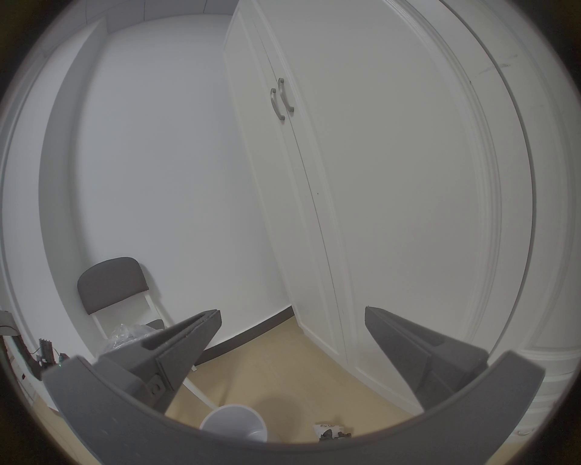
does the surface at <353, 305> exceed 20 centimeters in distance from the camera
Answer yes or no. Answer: yes
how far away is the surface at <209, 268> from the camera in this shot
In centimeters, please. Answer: 80.0 centimeters
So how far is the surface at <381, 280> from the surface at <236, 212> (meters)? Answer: 0.797 meters
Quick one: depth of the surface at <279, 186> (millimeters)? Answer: 500 millimeters
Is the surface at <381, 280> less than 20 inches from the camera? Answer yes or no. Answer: yes
